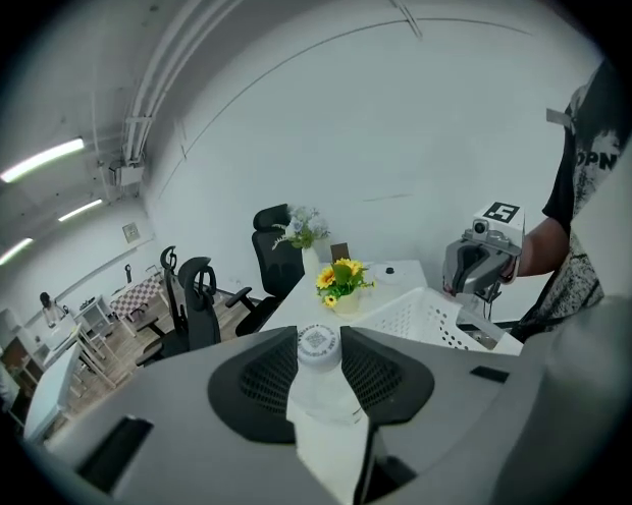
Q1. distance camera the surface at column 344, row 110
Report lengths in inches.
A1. around 26.9 inches

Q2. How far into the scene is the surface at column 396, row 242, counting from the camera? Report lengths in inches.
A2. around 35.9 inches

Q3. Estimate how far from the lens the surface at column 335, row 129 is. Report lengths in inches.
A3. around 29.7 inches

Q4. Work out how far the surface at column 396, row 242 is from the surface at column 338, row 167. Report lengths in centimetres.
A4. around 59.1 centimetres

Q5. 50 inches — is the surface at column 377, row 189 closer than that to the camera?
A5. yes

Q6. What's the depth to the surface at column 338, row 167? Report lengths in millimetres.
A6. around 856 millimetres

